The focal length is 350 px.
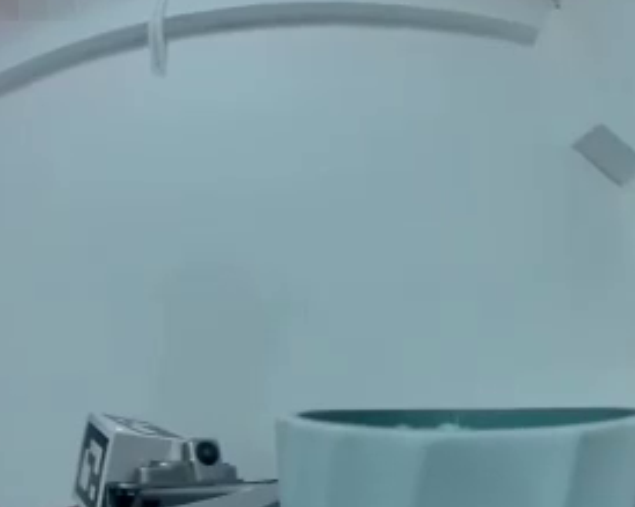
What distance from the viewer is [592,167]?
0.889 m

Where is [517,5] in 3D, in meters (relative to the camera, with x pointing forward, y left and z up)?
(1.037, -0.630, 0.961)

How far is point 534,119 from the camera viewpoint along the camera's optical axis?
0.943 meters

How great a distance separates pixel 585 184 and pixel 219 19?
1.203 m

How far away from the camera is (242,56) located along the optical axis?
99.5cm

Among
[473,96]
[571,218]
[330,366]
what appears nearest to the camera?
[330,366]

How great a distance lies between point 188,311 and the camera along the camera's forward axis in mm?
775

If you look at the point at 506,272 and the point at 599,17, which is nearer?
the point at 506,272

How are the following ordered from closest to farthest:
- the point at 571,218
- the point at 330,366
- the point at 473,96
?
the point at 330,366, the point at 571,218, the point at 473,96

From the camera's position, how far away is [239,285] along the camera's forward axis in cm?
78.8

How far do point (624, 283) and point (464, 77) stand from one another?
2.712ft

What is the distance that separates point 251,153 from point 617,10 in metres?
1.248

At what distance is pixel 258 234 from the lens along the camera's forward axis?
82.4 cm

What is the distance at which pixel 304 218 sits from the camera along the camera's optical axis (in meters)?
0.835

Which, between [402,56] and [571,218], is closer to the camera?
[571,218]

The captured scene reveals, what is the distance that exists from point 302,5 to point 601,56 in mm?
1010

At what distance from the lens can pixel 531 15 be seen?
1024 millimetres

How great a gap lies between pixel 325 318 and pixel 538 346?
1.727ft

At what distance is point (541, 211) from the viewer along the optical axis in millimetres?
838

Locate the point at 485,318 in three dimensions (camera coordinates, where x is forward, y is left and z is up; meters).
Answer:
(0.748, -0.385, -0.151)

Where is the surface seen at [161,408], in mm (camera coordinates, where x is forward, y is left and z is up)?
(714, 336, -295)

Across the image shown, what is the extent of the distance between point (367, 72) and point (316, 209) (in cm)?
45.3

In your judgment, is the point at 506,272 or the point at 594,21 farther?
the point at 594,21
